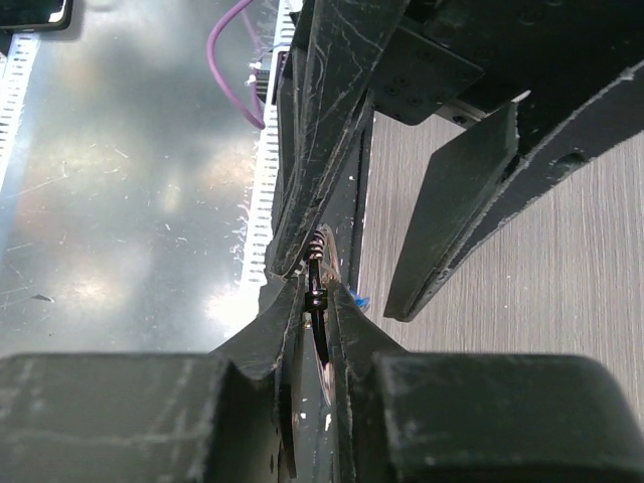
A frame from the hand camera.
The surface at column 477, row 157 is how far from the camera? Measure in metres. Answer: approximately 0.13 metres
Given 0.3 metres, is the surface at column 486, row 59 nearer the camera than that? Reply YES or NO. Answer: YES
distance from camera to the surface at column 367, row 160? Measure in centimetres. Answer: approximately 49 centimetres
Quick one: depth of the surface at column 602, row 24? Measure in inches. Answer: approximately 4 inches
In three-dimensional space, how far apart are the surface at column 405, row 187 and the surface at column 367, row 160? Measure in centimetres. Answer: approximately 6 centimetres
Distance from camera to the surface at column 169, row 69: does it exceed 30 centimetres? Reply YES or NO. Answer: YES
